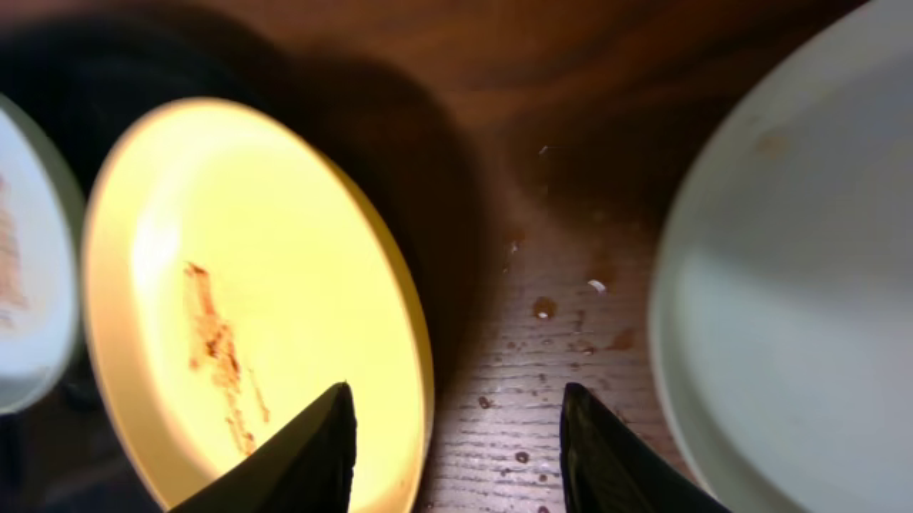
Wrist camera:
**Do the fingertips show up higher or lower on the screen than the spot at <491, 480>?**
Higher

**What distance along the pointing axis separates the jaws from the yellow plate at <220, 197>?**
11.8 cm

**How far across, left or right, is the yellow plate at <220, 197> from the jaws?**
Left 10.1 cm

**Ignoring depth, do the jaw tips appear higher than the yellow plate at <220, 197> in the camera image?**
No

